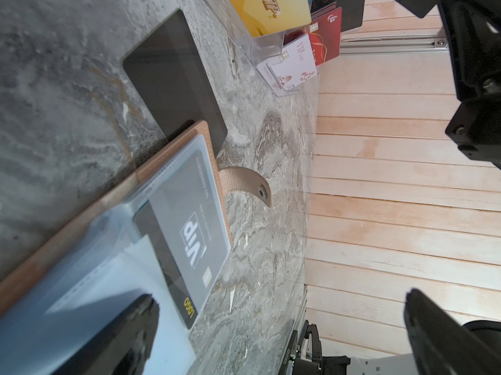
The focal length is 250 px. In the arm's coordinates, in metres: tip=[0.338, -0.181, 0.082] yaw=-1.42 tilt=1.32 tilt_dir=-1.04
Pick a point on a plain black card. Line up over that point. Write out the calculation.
Plain black card: at (172, 76)
Where the gripper would land: (142, 282)
Offset right in the picture ~ 0.033 m
Offset up in the picture ~ 0.088 m
Picture right, in the arm's axes = (cos(yaw), sin(yaw)) = (cos(-1.42), sin(-1.42)) = (0.150, -0.989)
Picture up, in the arm's axes = (-sin(yaw), cos(yaw)) = (0.989, 0.150)
Move = offset right * picture right + offset up * picture up = 0.033 * (0.150, -0.989) + 0.088 * (0.989, 0.150) = (0.092, -0.019) m
Goal = tip + move = (0.338, -0.181) + (0.092, -0.019) = (0.430, -0.200) m
Length of the move = sqrt(0.092**2 + (-0.019)**2) = 0.094 m
Lined up before moving (within 0.02 m)? 0.094 >= 0.02, so no
